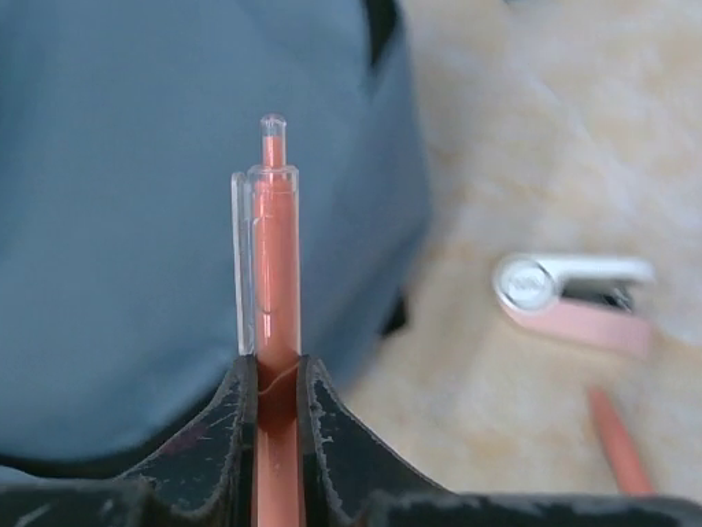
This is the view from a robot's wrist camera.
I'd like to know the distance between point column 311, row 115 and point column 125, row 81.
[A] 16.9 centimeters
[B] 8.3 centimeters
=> [B] 8.3 centimeters
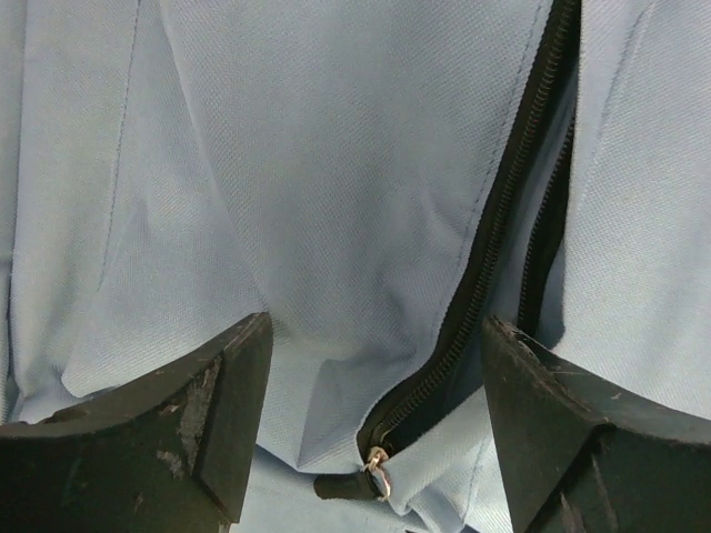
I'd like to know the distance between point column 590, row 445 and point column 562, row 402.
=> 1.1 centimeters
